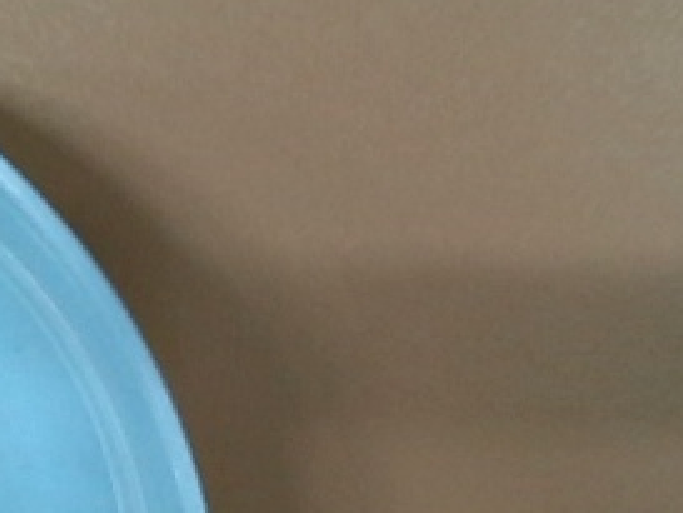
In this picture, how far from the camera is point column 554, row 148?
0.176 metres
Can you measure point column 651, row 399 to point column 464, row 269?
0.043 metres
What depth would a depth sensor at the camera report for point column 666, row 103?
0.176 metres
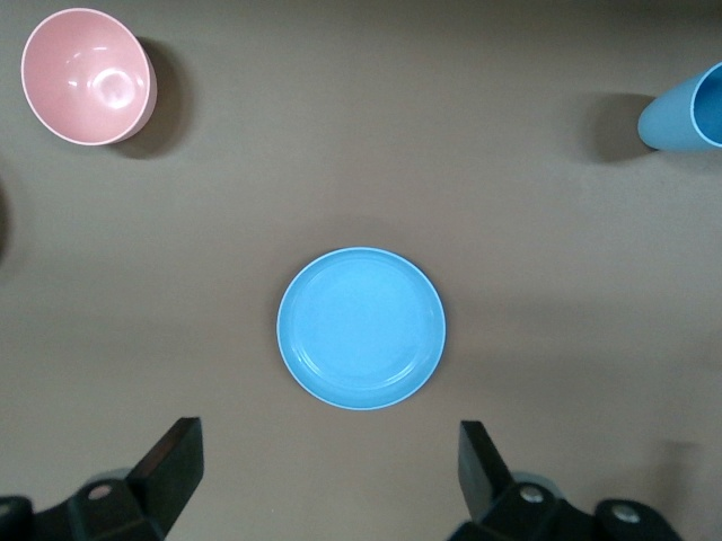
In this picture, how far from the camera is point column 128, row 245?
0.530 metres
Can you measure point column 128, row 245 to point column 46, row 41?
0.227 metres
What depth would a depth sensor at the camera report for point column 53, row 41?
0.458 metres
